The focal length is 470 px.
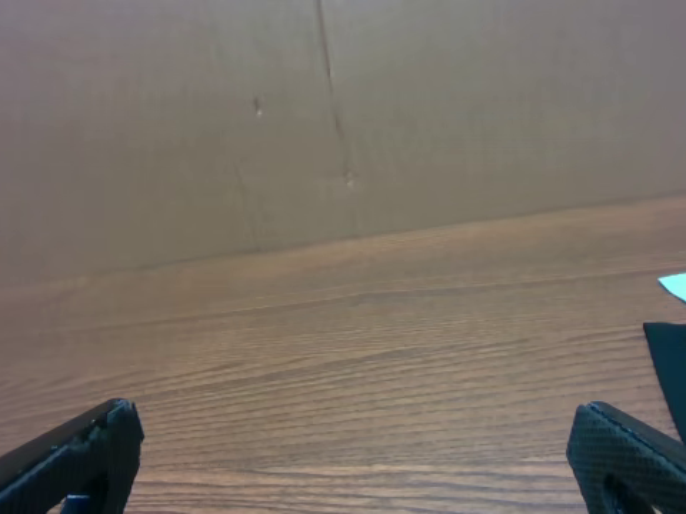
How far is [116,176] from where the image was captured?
66.6 cm

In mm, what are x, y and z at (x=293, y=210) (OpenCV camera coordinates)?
(-68, -65, 650)

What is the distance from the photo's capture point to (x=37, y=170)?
0.678 meters

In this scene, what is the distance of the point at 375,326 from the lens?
1.473 ft

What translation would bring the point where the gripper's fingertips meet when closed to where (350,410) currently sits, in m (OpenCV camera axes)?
(0.004, 0.083, 0.260)

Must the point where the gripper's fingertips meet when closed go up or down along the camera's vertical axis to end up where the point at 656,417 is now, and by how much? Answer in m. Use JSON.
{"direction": "down", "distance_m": 0.068}

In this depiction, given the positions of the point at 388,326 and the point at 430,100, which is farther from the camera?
the point at 430,100

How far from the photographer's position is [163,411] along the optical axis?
40.1 cm

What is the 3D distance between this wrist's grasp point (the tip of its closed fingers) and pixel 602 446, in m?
0.047

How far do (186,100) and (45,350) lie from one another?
0.351m

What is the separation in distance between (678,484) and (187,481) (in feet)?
1.088

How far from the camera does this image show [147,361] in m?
0.480

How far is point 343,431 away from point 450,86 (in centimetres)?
41.9

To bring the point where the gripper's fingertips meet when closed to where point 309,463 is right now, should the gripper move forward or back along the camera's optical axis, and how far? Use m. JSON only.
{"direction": "forward", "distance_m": 0.223}

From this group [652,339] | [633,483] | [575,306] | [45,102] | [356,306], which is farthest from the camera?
[45,102]

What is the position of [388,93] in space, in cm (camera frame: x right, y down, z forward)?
(5.6, -20.2, 56.9)

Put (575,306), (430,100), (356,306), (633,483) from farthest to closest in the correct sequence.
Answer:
(430,100) → (356,306) → (575,306) → (633,483)

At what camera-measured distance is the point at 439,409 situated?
0.335 m

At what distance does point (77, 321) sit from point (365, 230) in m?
0.393

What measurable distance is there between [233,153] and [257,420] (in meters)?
0.382

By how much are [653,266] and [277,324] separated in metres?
0.377

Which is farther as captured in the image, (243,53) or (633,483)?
(243,53)

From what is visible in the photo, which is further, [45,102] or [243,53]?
[45,102]

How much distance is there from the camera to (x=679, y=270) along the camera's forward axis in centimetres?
42.1

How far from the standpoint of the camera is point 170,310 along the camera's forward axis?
0.573m

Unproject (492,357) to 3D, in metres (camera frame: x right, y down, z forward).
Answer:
(0.121, 0.082, 0.373)

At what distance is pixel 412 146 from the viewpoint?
0.591 m
